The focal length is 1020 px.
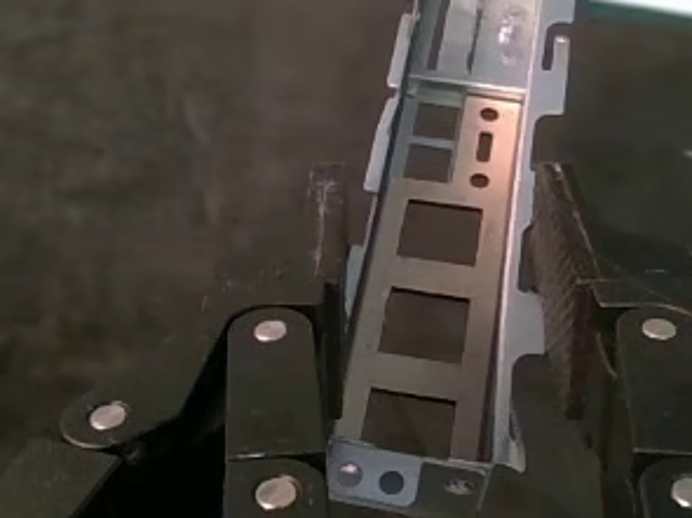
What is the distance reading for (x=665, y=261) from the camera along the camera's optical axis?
13.7 centimetres

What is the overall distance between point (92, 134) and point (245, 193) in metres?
0.035

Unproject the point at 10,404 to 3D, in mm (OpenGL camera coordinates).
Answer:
(-59, -25, -184)

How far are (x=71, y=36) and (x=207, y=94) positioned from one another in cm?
3.3

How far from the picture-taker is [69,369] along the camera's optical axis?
0.627 ft

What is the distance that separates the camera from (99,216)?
8.22 inches

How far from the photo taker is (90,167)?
0.213 meters

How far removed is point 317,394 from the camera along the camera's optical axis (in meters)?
0.109

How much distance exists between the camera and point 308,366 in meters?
0.114

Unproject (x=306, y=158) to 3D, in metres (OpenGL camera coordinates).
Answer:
(-0.009, 0.024, -0.237)

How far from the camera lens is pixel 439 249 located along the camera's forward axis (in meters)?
0.161

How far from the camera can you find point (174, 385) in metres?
0.115

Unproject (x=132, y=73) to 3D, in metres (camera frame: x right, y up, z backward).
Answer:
(-0.048, 0.042, -0.229)

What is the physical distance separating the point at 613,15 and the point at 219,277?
0.172 metres

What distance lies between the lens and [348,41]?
0.856 ft

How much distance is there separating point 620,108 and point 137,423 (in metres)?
0.217
